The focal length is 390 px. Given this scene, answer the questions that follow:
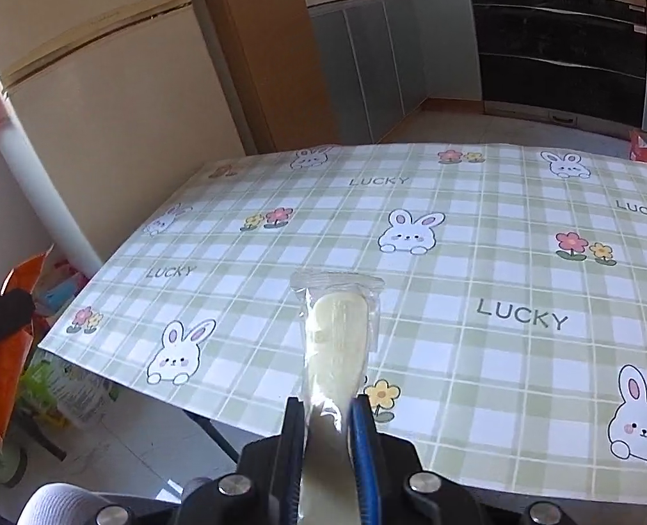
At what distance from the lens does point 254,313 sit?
0.437m

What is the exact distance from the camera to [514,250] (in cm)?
41.9

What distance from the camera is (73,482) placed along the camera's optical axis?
81.6 cm

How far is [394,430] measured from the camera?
0.291m

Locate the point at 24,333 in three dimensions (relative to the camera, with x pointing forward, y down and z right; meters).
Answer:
(0.155, 0.030, -0.151)

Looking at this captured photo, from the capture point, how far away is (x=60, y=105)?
580mm

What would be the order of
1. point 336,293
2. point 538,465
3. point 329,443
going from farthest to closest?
point 538,465
point 336,293
point 329,443

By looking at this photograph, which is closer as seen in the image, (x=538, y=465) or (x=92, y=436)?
(x=538, y=465)

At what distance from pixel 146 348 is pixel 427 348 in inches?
12.81

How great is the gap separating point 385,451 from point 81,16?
0.856 metres

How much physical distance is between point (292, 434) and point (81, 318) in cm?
57.6

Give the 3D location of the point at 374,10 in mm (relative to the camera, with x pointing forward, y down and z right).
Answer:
(1444, -1100, 211)

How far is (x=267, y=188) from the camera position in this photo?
67.9 cm

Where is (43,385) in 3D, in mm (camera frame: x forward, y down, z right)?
(815, 299, -748)

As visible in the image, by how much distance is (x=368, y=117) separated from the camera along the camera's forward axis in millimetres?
1596

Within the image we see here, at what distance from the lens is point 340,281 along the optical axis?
15.5 cm

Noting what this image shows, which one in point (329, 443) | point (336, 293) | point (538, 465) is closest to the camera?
point (329, 443)

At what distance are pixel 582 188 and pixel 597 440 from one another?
39.7cm

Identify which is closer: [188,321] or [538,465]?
[538,465]

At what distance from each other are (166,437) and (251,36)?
1.040 meters

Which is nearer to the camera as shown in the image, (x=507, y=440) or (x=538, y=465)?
(x=538, y=465)

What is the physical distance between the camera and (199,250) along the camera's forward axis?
575mm

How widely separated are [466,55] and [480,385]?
6.719ft
